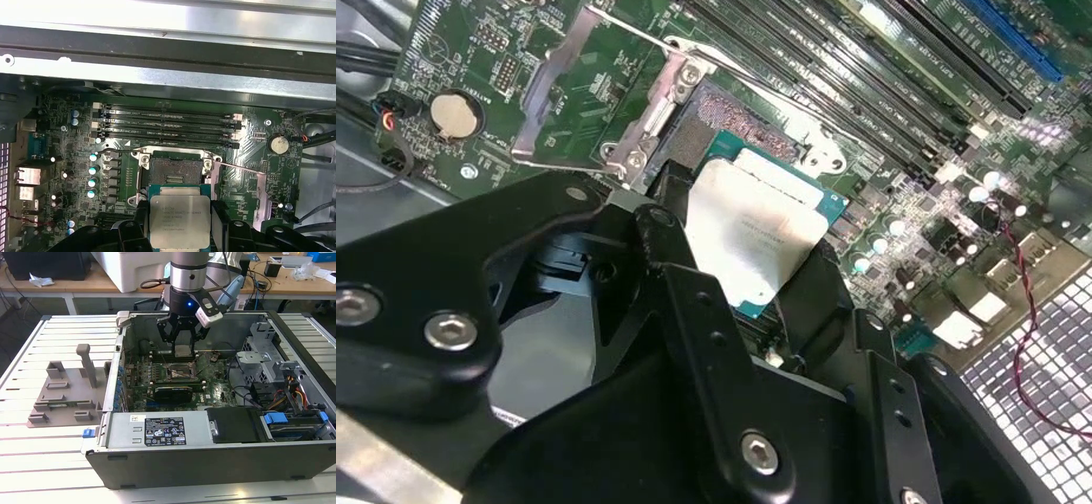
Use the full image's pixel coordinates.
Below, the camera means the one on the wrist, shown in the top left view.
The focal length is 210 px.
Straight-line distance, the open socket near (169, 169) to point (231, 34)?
18.0 centimeters.

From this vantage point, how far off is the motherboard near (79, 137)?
23.6 centimeters.

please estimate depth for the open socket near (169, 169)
23.5 centimeters.

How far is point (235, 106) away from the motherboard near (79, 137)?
18.0 centimeters.

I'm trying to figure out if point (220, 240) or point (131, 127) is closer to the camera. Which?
Point (220, 240).

